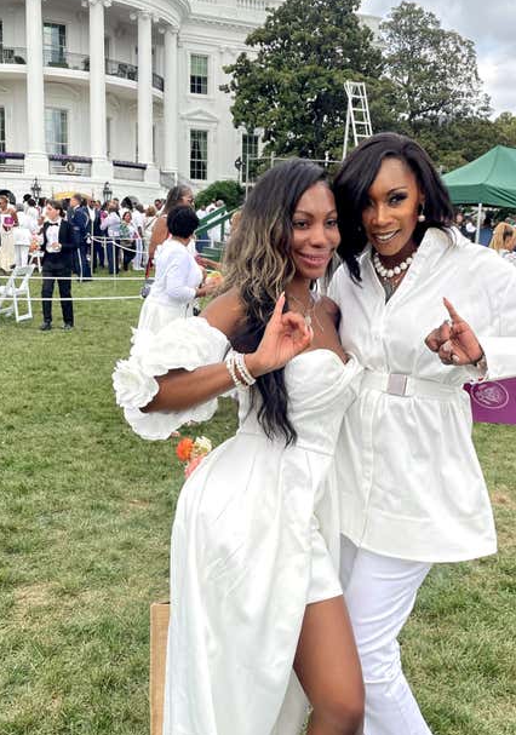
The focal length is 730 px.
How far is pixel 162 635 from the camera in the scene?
2.58 meters

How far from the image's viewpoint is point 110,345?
11.5 metres

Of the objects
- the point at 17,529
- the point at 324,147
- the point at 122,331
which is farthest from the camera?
the point at 324,147

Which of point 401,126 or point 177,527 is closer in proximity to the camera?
point 177,527

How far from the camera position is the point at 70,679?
3.47 m

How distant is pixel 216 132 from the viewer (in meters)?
44.7

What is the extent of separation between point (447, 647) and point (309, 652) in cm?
186

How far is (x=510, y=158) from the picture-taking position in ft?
51.0

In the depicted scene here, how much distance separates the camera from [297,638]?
2.11 metres

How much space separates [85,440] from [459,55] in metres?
39.4

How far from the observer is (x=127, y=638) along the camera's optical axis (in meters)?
3.81

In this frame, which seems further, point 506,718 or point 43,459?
point 43,459

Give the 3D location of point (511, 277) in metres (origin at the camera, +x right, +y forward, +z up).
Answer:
(0.84, 2.36, 0.30)

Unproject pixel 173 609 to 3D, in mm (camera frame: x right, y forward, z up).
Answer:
(-249, 2224, -725)

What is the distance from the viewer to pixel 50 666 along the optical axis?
359 centimetres

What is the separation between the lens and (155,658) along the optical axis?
8.51ft

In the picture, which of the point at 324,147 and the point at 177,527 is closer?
the point at 177,527

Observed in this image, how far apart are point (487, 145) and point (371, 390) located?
3960cm

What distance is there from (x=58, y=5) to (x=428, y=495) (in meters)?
41.6

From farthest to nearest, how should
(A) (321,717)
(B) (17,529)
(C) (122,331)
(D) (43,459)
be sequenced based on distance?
(C) (122,331)
(D) (43,459)
(B) (17,529)
(A) (321,717)

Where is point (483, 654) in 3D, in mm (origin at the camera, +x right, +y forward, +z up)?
(1138, 3628, -1442)

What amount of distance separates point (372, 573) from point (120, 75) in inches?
1635

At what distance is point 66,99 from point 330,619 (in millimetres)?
40329
